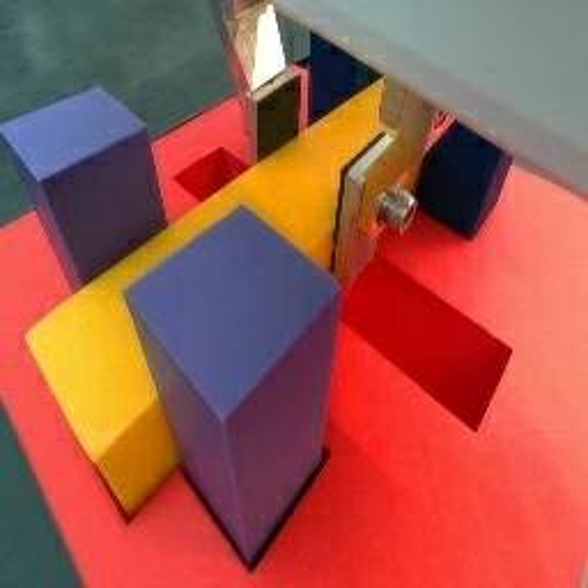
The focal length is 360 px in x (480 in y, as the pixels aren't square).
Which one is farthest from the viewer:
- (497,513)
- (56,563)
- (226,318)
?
(56,563)

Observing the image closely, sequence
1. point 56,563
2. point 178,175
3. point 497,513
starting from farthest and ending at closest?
point 178,175
point 56,563
point 497,513

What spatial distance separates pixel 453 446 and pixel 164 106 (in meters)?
0.309

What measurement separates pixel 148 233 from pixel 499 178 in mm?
143

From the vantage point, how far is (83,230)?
0.335ft

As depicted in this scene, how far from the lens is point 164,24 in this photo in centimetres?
32.3

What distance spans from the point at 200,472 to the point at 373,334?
0.361 ft

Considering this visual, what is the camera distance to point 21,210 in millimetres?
258

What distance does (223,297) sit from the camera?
7.1 cm

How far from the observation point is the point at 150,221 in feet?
0.385

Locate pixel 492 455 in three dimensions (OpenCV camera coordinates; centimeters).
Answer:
(6.3, 3.6, 10.8)

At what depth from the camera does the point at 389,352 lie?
0.572 ft

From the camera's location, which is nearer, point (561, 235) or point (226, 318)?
point (226, 318)

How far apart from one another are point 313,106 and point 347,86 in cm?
2.4

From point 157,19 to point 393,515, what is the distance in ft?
1.156

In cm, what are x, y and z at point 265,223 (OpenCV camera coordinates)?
(-0.5, -1.3, 8.3)

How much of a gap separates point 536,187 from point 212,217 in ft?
0.549

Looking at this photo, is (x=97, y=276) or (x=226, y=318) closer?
(x=226, y=318)

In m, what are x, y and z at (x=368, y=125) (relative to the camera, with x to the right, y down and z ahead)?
(0.035, -0.055, 0.154)

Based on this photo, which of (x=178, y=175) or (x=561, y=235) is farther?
(x=178, y=175)

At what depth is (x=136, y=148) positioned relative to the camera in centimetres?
10.4

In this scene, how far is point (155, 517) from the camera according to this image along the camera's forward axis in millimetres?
99

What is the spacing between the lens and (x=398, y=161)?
4.24 inches
